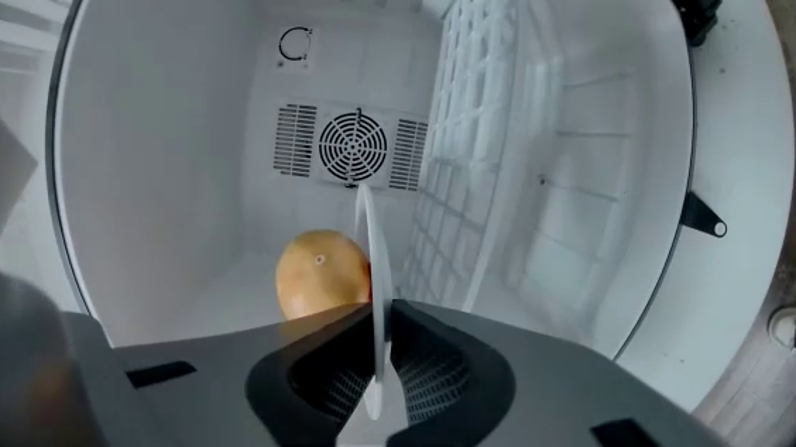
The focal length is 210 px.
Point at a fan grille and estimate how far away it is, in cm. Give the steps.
Position in the image: (352, 141)
Endpoints: (322, 162), (383, 131)
Size in the image = sqrt((383 - 322)**2 + (162 - 131)**2) = 68 px
Real size ~ 8.2 cm
Depth = focal length * real size / size in the image = 210 * 8.2 / 68 = 25.3 cm
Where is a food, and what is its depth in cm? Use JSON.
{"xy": [323, 268], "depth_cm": 11.0}
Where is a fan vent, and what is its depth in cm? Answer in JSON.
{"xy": [295, 131], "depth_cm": 24.1}
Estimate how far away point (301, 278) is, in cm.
11.0
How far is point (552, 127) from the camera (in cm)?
22.6
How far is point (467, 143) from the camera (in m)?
0.14
